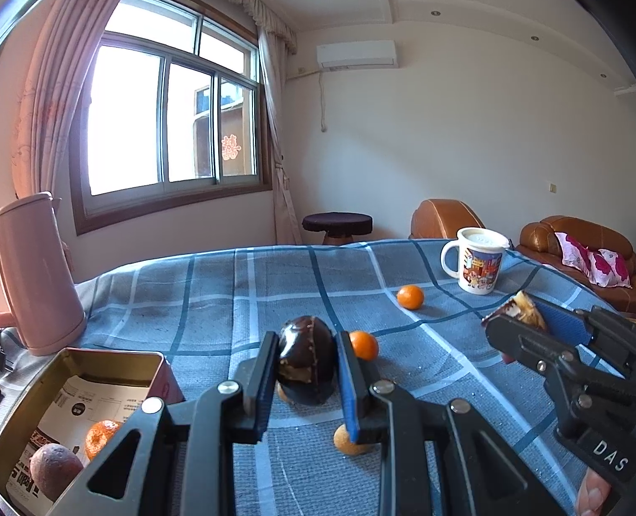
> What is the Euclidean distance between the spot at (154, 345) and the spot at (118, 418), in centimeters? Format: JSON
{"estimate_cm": 12.2}
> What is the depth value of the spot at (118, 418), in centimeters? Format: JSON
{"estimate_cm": 14.1}
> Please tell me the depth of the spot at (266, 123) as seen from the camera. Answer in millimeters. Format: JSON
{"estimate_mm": 2127}
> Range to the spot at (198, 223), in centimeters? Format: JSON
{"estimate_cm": 148.2}
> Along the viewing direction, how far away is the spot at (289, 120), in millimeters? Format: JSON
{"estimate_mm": 2387}
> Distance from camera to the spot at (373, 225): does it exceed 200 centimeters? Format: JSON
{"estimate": true}
